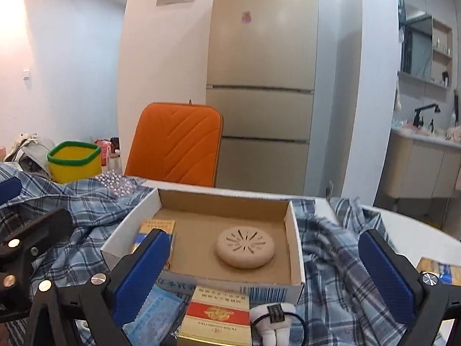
The beige round disc — how wide is it in reality? A rough figure will do. Answer: 8 centimeters.
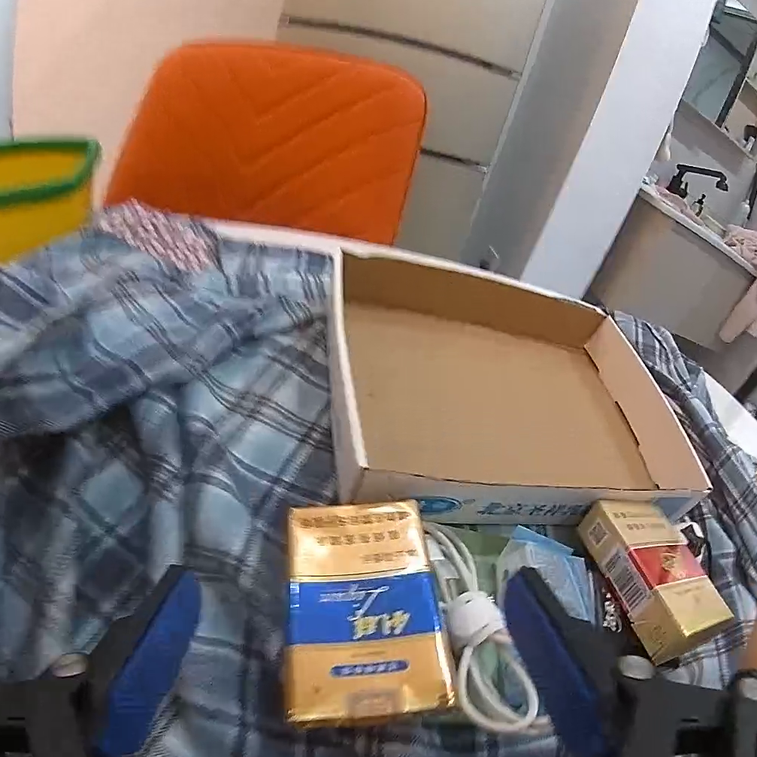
The gold-and-blue packet — how wide is it in reality? A rough figure will do. Answer: 5 centimeters.
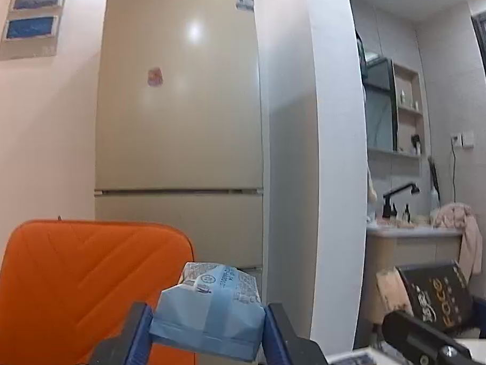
The blue face mask pack — how wide is it in reality? A rough figure will do. Answer: 4 centimeters.
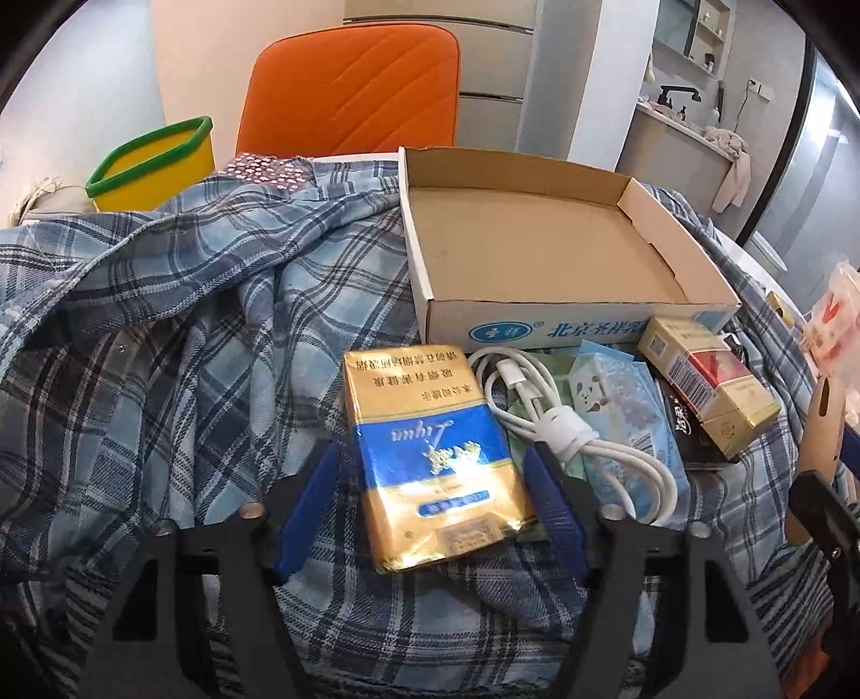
The gold-and-blue foil-wrapped cigarette pack — how wide is it in reality? A rough figure will do. Answer: 5 centimeters.
